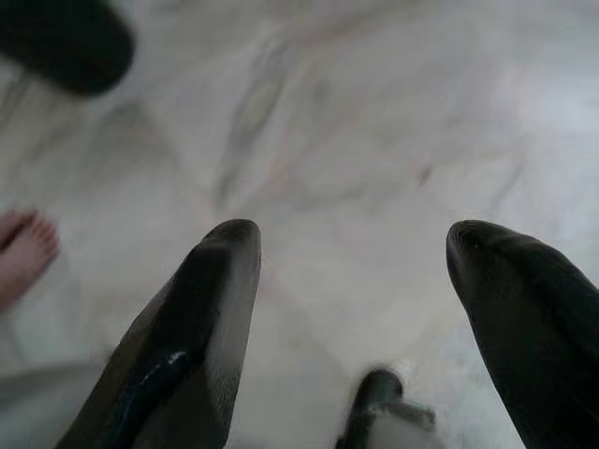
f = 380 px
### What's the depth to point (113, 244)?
roughly 844 mm

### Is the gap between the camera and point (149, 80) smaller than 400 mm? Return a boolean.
false

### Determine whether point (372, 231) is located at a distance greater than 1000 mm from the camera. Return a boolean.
false

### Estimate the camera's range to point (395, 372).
roughly 603 mm

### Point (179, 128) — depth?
roughly 841 mm

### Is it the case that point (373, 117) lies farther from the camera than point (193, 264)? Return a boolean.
true

